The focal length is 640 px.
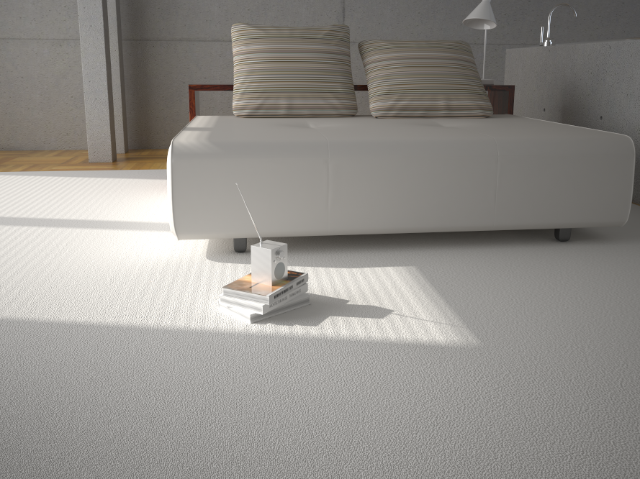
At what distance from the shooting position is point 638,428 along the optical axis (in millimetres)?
1510

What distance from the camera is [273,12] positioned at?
6327 mm

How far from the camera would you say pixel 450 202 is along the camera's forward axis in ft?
9.41

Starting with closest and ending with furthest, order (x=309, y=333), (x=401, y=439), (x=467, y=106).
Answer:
(x=401, y=439) → (x=309, y=333) → (x=467, y=106)

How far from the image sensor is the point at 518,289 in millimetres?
2432

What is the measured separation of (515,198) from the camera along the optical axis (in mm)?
2902

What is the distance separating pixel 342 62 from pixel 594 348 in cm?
267

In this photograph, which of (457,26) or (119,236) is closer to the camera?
(119,236)

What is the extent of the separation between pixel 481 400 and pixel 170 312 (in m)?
1.10

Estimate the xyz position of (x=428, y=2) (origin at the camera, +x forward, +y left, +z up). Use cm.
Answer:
(647, -113, 247)

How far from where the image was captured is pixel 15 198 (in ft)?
13.5

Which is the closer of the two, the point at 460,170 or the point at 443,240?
the point at 460,170

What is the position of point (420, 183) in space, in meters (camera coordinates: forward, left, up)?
(2.83, -0.45, 0.25)

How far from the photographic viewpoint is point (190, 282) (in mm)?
2522

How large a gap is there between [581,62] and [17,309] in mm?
4007

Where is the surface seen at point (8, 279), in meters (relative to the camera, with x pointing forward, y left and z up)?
(2.56, 1.23, -0.16)

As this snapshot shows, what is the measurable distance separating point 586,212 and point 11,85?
557 cm

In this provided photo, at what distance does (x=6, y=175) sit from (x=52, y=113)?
1.63 m

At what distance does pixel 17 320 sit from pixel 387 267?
1407 mm

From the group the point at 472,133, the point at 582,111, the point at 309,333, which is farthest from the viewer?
the point at 582,111

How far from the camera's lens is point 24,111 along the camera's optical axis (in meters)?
6.32

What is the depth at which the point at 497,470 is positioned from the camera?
1.36 m

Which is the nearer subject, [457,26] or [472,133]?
[472,133]
